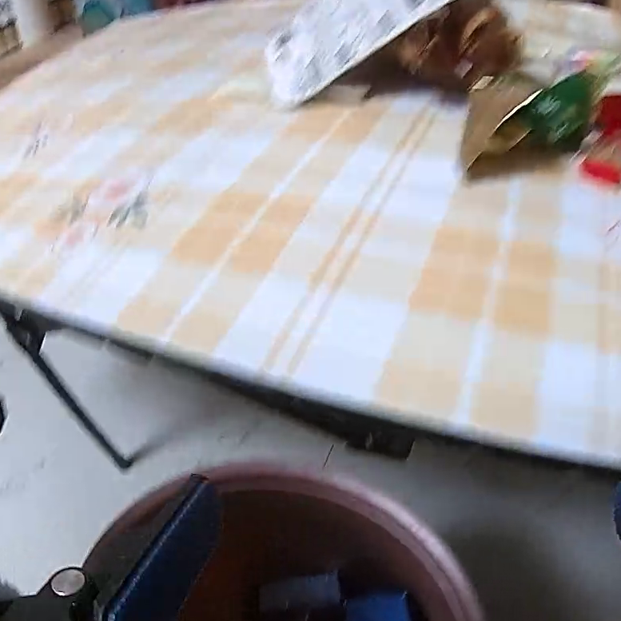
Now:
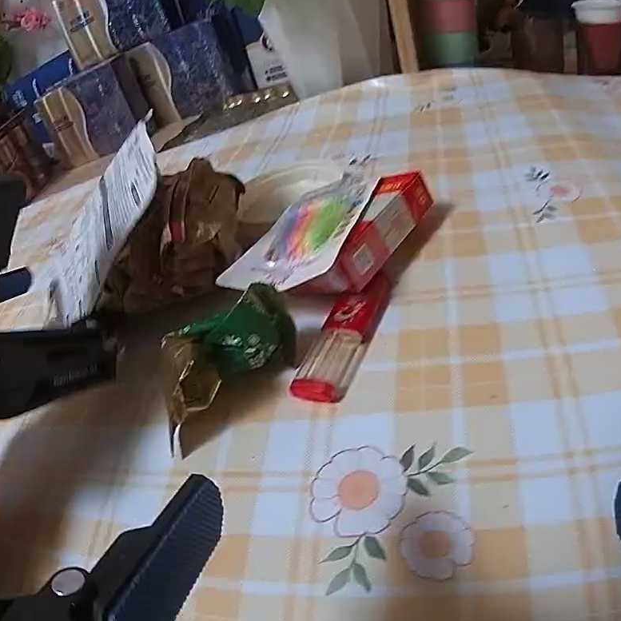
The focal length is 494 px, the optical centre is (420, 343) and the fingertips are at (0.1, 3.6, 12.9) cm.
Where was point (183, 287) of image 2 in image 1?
[468, 69]
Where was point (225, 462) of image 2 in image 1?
[520, 198]
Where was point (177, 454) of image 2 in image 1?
[462, 182]
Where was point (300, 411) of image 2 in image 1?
[588, 183]
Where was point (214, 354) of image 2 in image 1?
[526, 111]
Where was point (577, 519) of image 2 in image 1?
out of view
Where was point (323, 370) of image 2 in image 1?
[611, 162]
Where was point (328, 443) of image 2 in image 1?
[617, 209]
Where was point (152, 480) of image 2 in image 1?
[427, 195]
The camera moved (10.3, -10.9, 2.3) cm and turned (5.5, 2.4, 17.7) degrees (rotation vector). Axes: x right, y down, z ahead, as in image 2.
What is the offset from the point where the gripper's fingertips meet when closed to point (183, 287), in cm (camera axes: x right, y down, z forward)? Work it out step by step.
Match in image 1: (468, 69)
Lens distortion: too large to triangulate
Depth ≈ 25.4 cm
Right of the camera ≈ -13.4 cm
Down from the camera ≈ -3.1 cm
From the fingertips = (right, down, depth) − fingertips = (-13.4, -3.1, 25.4) − (0.1, 3.6, 12.9) = (-13.5, -6.7, 12.5) cm
Is that point where the fingertips would close? no
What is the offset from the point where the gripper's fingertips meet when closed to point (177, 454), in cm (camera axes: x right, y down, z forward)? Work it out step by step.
Match in image 1: (462, 182)
Lens distortion: too large to triangulate
Depth ≈ 20.7 cm
Right of the camera ≈ -11.4 cm
Down from the camera ≈ 5.2 cm
From the fingertips = (right, down, depth) − fingertips = (-11.4, 5.2, 20.7) − (0.1, 3.6, 12.9) = (-11.5, 1.6, 7.8) cm
Is that point where the fingertips would close? no
